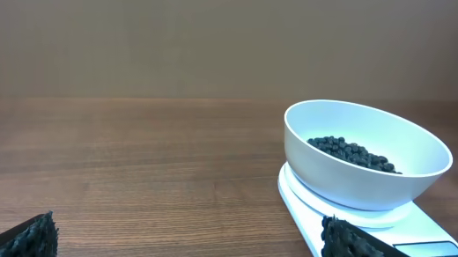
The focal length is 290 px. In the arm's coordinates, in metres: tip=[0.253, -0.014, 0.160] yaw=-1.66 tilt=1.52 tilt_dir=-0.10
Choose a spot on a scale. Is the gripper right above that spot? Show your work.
Scale: at (402, 226)
Going straight down, the gripper lands: below the image
Offset right in the image ≈ 0.229 m
Offset up in the image ≈ 0.148 m
Image right, in the arm's axes = (cos(yaw), sin(yaw)) = (cos(-1.66), sin(-1.66)) = (-0.089, -0.996)
Image up, in the arm's axes = (-sin(yaw), cos(yaw)) = (0.996, -0.089)
Move = offset right · image right + offset up · image up = 0.229 · (-0.089, -0.996) + 0.148 · (0.996, -0.089) = (0.127, -0.241) m
Goal = tip + move = (0.253, -0.014) + (0.127, -0.241) = (0.380, -0.255) m
Length of the move = √(0.127² + (-0.241)²) = 0.272 m
Lined up (within 0.02 m)? 0.272 ≥ 0.02, so no
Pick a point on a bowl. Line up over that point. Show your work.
Bowl: at (366, 188)
Going straight down, the gripper lands: below the image
Offset right in the image ≈ 0.164 m
Offset up in the image ≈ 0.138 m
Image right, in the arm's axes = (cos(yaw), sin(yaw)) = (cos(-1.66), sin(-1.66)) = (-0.089, -0.996)
Image up, in the arm's axes = (-sin(yaw), cos(yaw)) = (0.996, -0.089)
Move = offset right · image right + offset up · image up = 0.164 · (-0.089, -0.996) + 0.138 · (0.996, -0.089) = (0.123, -0.176) m
Goal = tip + move = (0.253, -0.014) + (0.123, -0.176) = (0.376, -0.190) m
Length of the move = √(0.123² + (-0.176)²) = 0.215 m
Lined up before moving (within 0.02 m)? 0.215 ≥ 0.02, so no
